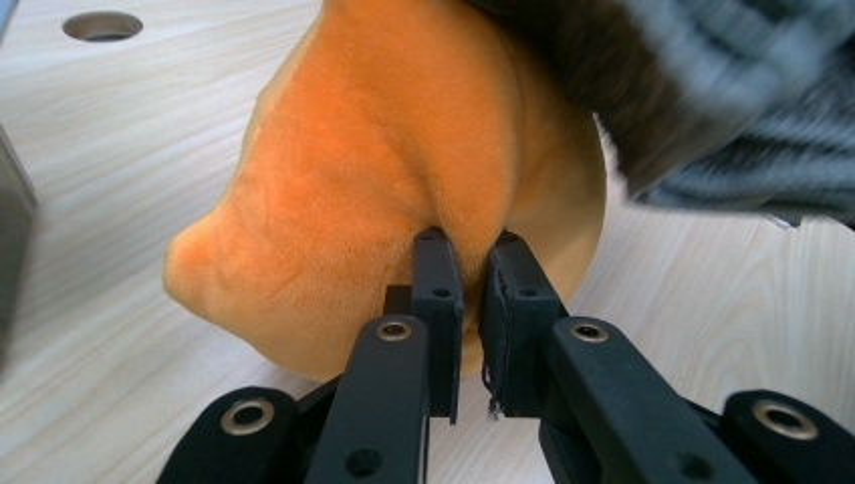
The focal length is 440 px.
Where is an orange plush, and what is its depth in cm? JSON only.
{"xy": [420, 132], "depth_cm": 9.3}
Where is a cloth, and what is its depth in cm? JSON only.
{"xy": [714, 81], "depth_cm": 9.1}
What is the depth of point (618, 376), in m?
0.06
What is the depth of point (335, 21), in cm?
9.2
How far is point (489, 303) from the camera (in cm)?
9.5
